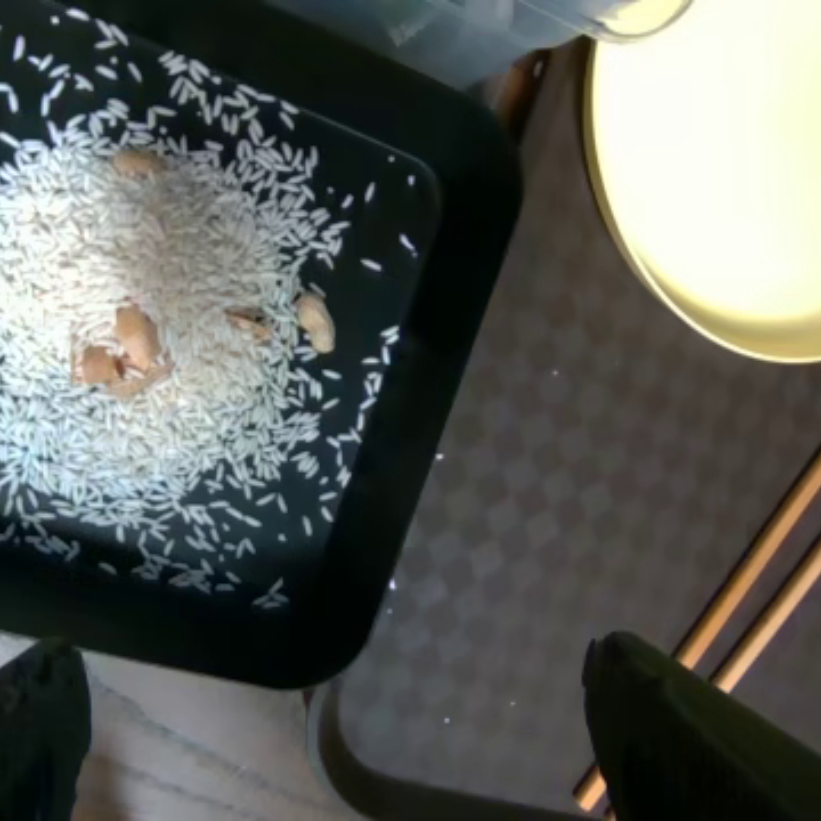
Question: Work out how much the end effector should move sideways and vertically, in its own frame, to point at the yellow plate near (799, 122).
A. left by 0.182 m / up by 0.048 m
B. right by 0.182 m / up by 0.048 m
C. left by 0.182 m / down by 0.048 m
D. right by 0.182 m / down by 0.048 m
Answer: B

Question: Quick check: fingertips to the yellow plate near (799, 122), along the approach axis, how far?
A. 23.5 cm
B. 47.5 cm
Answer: A

